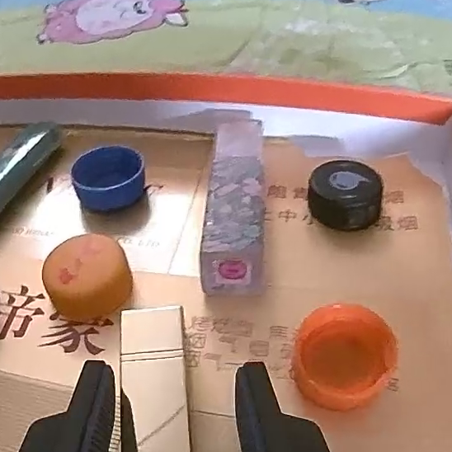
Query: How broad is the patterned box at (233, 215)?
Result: 0.8 inches
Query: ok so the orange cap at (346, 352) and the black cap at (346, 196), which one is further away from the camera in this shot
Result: the black cap
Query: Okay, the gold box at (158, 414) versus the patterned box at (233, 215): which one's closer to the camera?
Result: the gold box
